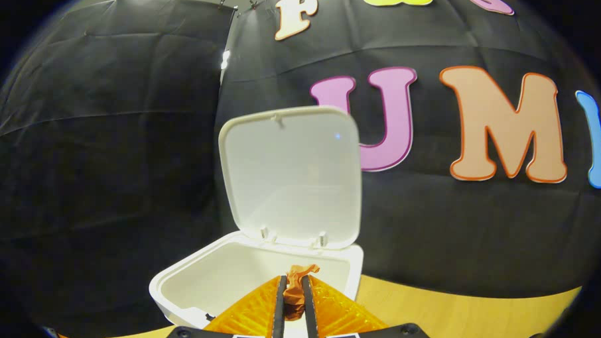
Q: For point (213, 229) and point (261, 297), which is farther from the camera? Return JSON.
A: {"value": "point (213, 229)"}
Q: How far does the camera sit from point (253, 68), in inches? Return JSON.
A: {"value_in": 32.2}
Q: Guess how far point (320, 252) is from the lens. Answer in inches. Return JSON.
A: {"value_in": 10.4}
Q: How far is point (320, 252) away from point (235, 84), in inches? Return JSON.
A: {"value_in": 34.8}
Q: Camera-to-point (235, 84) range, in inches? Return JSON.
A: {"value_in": 34.6}
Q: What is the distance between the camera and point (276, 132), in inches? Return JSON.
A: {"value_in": 10.8}
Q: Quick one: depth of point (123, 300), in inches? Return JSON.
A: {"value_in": 18.8}
